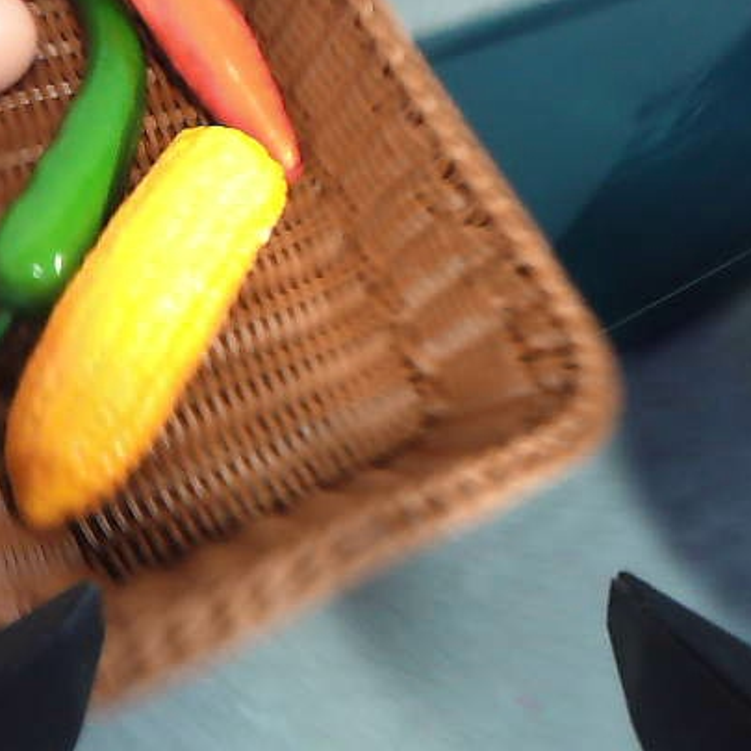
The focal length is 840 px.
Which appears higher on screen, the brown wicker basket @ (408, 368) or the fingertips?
In the image, the brown wicker basket @ (408, 368) appears higher than the fingertips.
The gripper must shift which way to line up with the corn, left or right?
The corn? left.
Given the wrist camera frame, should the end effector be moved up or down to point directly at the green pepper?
Up, in the image.
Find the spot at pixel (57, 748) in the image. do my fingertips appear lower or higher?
In the image, the fingertips appear higher than the spot at pixel (57, 748).
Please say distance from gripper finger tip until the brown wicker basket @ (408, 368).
About 187 mm.
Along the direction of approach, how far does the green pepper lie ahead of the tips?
163 mm along the approach axis.
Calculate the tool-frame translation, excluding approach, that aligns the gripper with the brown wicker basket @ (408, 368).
It's 17 mm right and 26 mm down in the gripper's frame.
